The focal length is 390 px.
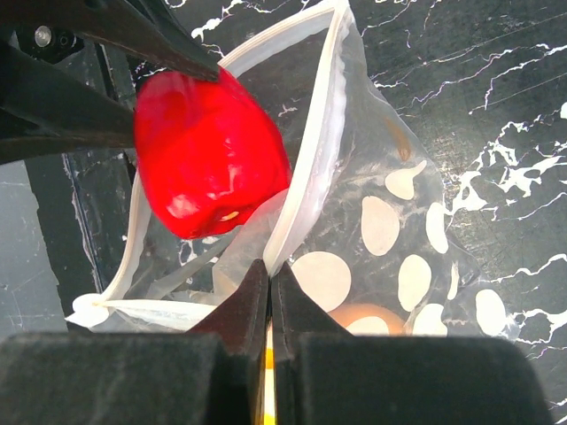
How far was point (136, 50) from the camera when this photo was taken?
0.471 ft

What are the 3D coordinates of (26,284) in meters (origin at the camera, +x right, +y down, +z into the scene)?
(-0.274, 0.077, 0.399)

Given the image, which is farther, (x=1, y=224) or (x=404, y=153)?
(x=1, y=224)

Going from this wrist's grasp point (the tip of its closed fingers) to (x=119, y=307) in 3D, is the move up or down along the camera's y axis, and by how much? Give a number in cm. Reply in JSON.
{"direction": "down", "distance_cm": 2.4}

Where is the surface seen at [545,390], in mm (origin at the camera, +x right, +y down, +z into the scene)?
(181, 123, 265)

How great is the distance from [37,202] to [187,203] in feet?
1.00

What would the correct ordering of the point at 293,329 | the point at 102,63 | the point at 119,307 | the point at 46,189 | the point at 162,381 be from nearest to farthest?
1. the point at 162,381
2. the point at 293,329
3. the point at 119,307
4. the point at 102,63
5. the point at 46,189

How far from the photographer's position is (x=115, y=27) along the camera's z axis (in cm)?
13.0

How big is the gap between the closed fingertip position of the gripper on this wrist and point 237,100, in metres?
0.08

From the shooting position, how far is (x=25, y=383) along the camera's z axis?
31mm

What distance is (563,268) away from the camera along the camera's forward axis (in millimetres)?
258

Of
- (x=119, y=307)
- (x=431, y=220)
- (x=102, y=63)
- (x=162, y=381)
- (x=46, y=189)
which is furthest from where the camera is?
(x=46, y=189)

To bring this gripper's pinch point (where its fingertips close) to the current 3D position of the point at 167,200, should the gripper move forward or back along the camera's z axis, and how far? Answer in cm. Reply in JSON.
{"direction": "forward", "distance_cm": 2.0}

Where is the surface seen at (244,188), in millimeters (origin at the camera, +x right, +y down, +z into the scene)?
(-17, -11, 168)

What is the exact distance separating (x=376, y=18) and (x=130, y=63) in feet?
0.72

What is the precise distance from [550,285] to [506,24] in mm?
179

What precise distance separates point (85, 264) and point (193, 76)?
27.5 centimetres

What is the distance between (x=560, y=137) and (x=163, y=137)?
0.25 meters

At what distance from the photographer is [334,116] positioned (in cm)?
12.9

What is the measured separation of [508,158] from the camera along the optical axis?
0.868 feet

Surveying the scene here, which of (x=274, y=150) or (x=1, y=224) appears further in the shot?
(x=1, y=224)

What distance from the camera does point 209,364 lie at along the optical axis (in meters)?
0.04

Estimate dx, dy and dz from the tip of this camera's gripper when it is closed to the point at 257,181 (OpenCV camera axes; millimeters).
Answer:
(-6, -34, 21)

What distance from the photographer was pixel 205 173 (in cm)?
16.5

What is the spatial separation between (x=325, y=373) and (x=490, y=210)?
0.28 m

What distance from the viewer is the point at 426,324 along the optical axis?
276mm

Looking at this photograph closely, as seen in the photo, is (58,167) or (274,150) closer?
(274,150)
